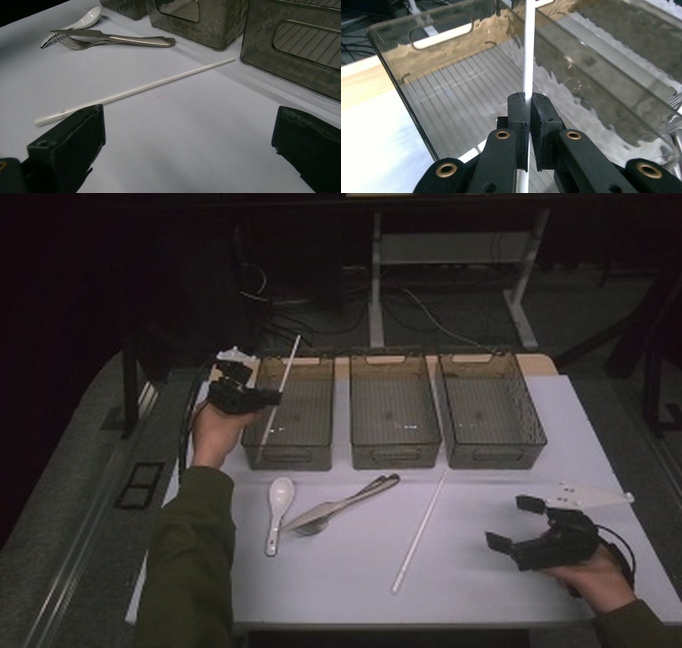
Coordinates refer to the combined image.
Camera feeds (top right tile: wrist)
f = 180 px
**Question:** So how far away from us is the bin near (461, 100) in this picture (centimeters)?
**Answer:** About 22.6cm.

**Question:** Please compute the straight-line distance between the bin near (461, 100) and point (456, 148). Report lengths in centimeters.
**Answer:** About 6.2cm.

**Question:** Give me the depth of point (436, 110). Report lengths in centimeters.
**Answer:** About 21.5cm.

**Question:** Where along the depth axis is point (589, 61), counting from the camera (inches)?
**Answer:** About 8.0in.

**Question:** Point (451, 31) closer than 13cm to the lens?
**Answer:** No.

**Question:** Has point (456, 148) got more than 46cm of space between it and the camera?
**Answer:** No.

